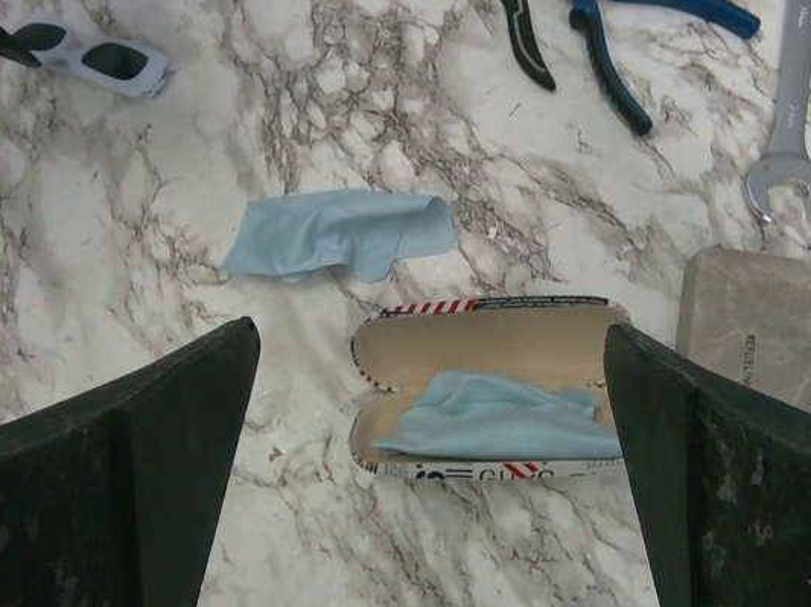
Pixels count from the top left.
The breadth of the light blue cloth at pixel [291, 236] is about 4.9 cm.
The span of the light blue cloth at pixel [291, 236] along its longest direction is 15.2 cm.
